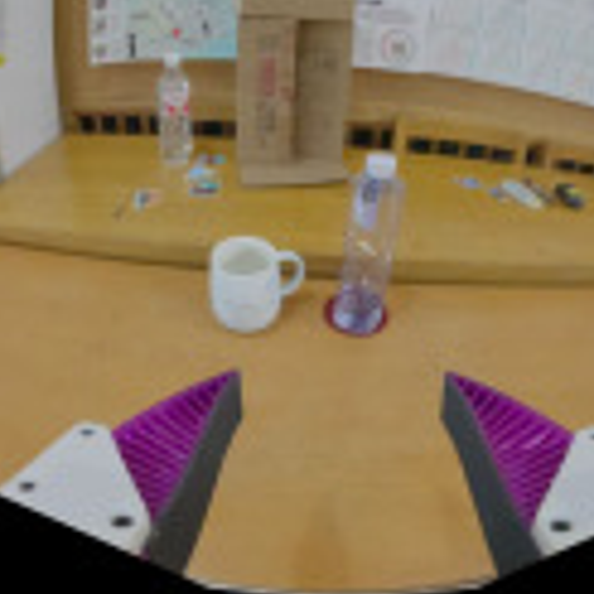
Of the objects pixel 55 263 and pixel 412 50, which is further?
pixel 412 50

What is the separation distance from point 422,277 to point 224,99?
0.66 m

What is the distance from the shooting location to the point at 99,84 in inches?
36.61

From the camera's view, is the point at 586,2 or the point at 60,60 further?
the point at 60,60

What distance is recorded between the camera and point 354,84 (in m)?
0.90

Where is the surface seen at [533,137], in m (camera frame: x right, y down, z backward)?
(0.619, -0.400, -0.925)

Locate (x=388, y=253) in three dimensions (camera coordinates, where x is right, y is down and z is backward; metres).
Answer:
(0.105, -0.049, -0.478)

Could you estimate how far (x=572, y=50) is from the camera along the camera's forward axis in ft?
2.48

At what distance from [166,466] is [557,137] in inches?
46.91

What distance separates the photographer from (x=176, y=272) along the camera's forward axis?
0.63 metres

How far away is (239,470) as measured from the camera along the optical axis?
40.0cm

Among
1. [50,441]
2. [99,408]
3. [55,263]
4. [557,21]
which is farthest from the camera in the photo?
[557,21]

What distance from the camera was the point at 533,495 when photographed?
0.262 ft

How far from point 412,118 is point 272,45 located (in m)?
0.42

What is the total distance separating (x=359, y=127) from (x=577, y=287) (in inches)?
25.09

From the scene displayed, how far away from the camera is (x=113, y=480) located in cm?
8.5

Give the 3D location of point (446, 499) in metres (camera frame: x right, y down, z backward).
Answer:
(0.142, 0.213, -0.373)

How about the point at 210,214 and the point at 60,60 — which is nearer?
the point at 210,214

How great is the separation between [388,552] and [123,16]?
44.70 inches

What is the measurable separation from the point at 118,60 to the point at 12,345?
2.498ft

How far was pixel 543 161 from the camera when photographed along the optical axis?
0.94 m

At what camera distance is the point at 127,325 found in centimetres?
54.2

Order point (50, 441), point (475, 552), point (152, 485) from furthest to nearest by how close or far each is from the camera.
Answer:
point (50, 441) → point (475, 552) → point (152, 485)
